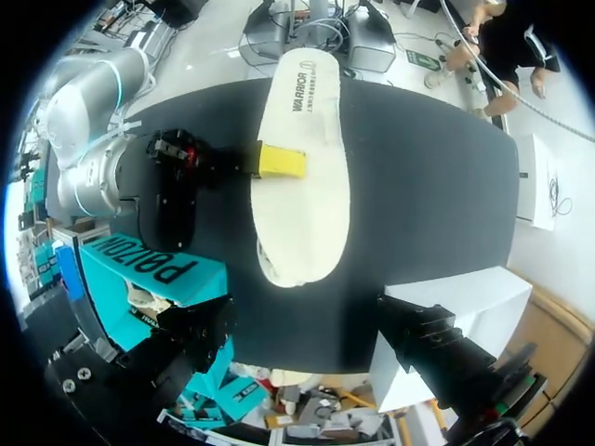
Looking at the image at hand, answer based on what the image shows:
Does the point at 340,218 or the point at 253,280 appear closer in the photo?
the point at 340,218

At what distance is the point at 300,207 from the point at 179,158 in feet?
0.353

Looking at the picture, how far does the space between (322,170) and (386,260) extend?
25.4cm

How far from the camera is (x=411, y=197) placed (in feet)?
1.040

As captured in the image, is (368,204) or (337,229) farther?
(368,204)

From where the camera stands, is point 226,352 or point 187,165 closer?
point 187,165

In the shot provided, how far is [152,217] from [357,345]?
45.7 centimetres

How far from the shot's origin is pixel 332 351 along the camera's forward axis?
393 mm

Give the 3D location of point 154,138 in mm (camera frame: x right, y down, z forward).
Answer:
(-106, -64, 102)

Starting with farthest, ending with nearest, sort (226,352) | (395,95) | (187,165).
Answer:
(226,352) → (395,95) → (187,165)

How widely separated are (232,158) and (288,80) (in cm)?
10.3

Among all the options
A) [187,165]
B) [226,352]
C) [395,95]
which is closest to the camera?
[187,165]

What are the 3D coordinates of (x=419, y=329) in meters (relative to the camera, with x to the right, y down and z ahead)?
(0.052, 0.045, 0.066)

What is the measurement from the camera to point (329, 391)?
1176 mm

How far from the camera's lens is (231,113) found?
1.015 feet

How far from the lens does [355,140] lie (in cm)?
30.7

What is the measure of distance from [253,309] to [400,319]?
0.361 meters

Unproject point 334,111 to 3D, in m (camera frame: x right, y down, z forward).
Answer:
(0.031, -0.108, 0.160)

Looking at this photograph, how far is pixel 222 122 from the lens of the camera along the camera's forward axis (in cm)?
31.3

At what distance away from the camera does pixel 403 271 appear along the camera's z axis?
0.344 metres

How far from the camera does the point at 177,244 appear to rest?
15.8 centimetres

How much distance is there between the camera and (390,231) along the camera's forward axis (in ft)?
1.088

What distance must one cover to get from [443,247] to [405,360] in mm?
357
